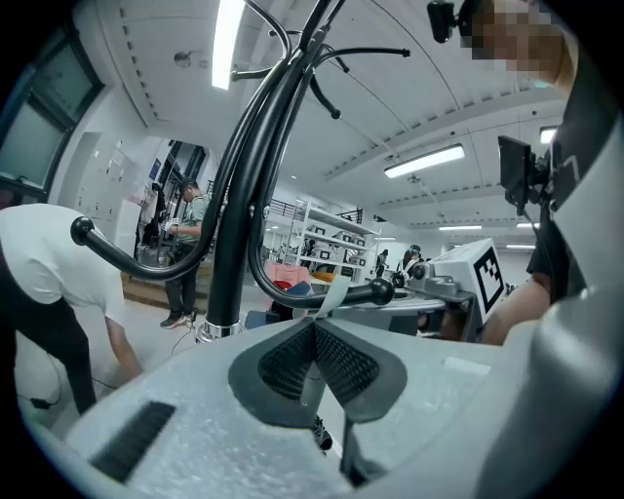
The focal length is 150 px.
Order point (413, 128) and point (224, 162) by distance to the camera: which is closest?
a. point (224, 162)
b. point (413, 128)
a. point (224, 162)
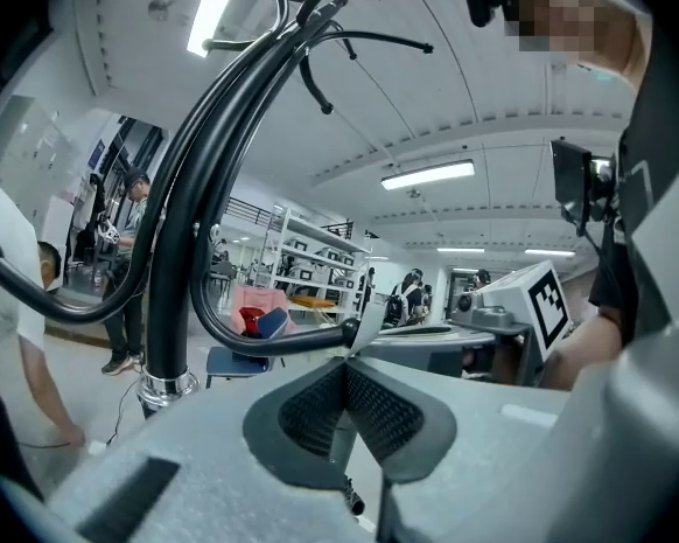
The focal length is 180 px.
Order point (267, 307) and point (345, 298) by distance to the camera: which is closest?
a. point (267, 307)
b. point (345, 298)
a. point (267, 307)
